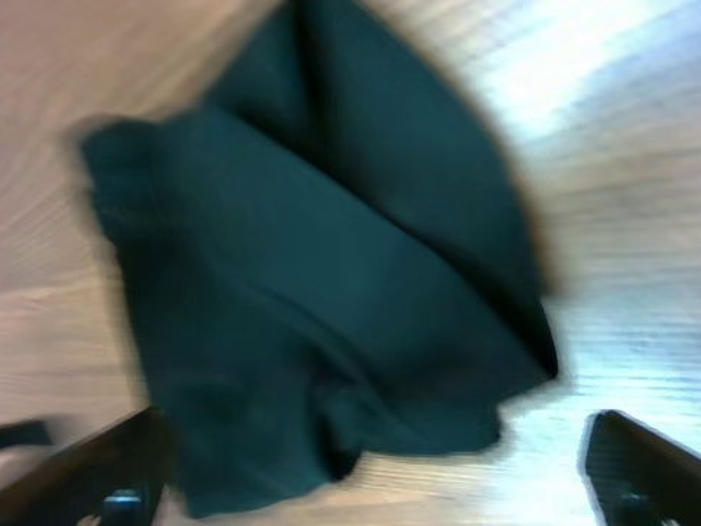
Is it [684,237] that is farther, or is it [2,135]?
[2,135]

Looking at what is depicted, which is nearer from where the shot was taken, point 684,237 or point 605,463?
point 605,463

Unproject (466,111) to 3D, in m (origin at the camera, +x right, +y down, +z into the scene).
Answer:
(0.046, -0.060, 0.184)

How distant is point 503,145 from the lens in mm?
185

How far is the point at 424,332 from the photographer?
198 millimetres

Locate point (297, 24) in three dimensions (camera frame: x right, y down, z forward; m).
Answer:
(-0.022, -0.101, 0.201)

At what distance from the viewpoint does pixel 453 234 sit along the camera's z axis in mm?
195

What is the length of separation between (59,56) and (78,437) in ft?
1.027

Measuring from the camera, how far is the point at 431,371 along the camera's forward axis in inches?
7.79

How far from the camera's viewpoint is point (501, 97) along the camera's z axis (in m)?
0.180

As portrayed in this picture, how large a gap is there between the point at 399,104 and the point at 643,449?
0.157 m

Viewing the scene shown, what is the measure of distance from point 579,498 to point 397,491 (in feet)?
0.318

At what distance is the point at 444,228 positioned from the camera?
7.70 inches

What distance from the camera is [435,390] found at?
0.198 m

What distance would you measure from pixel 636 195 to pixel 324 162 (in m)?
0.125

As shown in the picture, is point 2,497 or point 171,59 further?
point 171,59

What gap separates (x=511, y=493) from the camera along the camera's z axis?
230 mm

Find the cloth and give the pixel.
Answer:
[324, 292]
